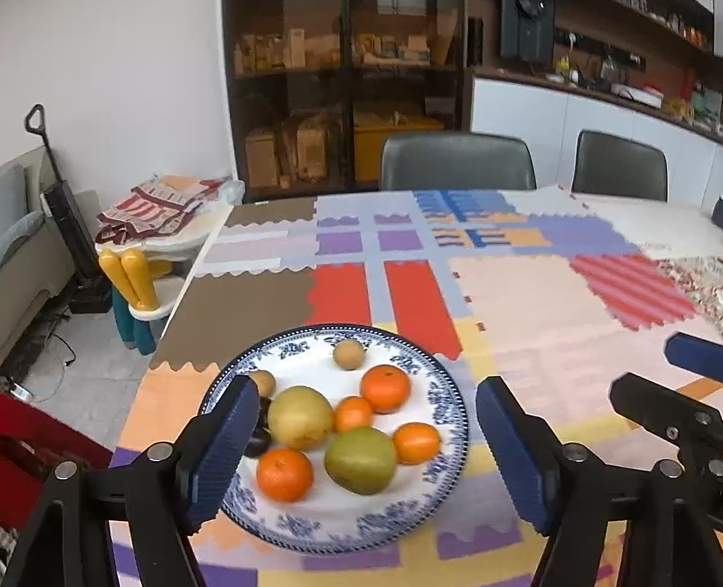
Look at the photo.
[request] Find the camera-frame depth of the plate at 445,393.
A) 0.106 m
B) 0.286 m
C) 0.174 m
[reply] B)
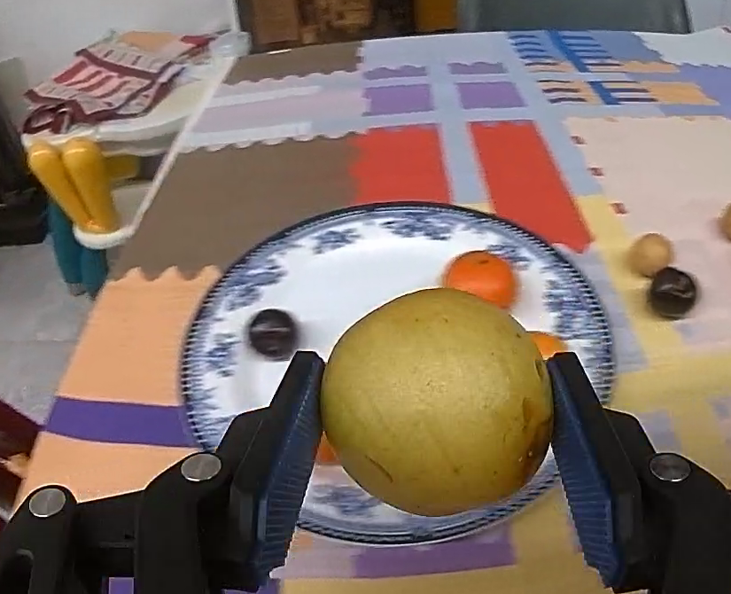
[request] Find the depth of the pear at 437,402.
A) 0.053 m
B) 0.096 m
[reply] B)
